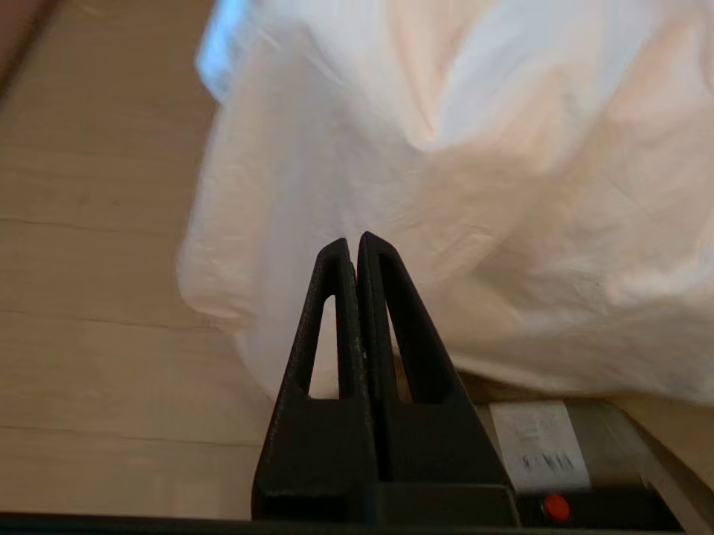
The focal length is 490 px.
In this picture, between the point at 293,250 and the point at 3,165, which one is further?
the point at 3,165

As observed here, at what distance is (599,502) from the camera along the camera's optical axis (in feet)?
1.898

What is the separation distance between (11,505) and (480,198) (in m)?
0.809

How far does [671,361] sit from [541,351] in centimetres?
10.4

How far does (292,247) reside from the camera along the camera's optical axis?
364 millimetres

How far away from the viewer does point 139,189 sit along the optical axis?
0.978m

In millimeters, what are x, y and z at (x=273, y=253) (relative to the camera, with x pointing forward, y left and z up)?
(385, 67, 11)

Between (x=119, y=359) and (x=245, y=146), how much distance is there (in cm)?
61.1

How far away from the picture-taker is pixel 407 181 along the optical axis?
28.8 centimetres

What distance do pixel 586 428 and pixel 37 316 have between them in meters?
0.882

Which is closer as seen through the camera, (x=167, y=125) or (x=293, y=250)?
(x=293, y=250)

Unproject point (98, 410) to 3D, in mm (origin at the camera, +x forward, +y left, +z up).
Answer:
(759, 428, -239)

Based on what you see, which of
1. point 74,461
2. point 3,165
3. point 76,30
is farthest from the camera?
point 76,30

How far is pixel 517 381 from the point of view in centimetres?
56.4

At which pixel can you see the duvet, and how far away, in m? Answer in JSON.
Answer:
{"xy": [505, 186], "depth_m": 0.302}

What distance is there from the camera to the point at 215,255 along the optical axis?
0.418 metres

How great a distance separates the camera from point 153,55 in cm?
118.6

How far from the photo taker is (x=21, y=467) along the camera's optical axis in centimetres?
70.0
